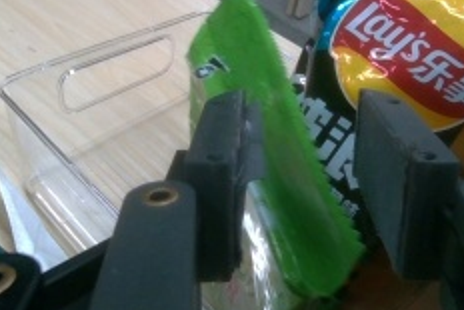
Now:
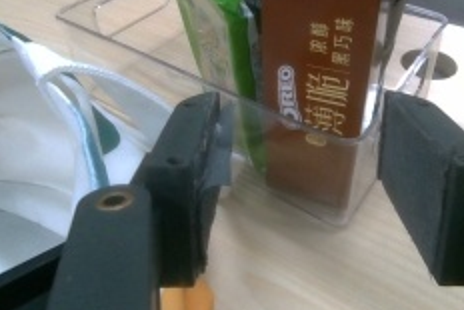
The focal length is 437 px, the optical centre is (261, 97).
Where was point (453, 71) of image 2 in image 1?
out of view
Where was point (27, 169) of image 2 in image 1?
out of view
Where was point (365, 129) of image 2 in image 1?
out of view
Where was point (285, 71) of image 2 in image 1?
out of view
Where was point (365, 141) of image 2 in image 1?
out of view
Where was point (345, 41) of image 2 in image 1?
out of view
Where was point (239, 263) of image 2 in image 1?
out of view
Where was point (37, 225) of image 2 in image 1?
out of view
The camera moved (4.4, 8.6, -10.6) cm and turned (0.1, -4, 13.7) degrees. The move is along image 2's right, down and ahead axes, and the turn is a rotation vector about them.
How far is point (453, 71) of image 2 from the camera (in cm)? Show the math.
In image 1: out of view, so can't triangulate
Estimated depth ≈ 38.8 cm
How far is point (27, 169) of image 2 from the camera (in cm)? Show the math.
In image 1: out of view, so can't triangulate
Estimated depth ≈ 29.4 cm
